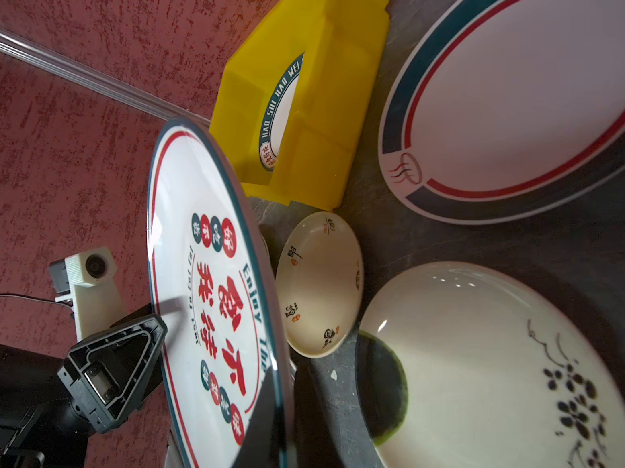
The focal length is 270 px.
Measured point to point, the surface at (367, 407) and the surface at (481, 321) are 110 mm apart.
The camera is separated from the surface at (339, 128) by 292 mm.
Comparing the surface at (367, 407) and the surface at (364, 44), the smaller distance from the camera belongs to the surface at (367, 407).
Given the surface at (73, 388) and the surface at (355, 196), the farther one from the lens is the surface at (355, 196).
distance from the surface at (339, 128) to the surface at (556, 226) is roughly 192 mm
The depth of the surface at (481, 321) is 195 mm.
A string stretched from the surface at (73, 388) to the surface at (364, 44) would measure 405 mm.
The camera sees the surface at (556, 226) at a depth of 177 mm.
